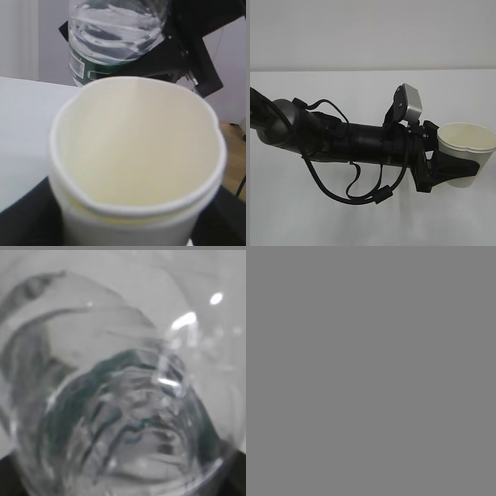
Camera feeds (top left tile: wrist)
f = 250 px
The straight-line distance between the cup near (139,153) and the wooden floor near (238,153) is 199.5 centimeters.
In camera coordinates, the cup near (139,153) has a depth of 13.7 centimeters.
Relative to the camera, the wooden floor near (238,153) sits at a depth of 192.1 centimeters.
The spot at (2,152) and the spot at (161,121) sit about 25.1 centimeters from each other.
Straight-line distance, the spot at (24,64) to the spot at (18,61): 7.2 centimeters.
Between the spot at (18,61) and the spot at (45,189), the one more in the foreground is the spot at (45,189).
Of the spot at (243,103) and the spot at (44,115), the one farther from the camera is the spot at (243,103).
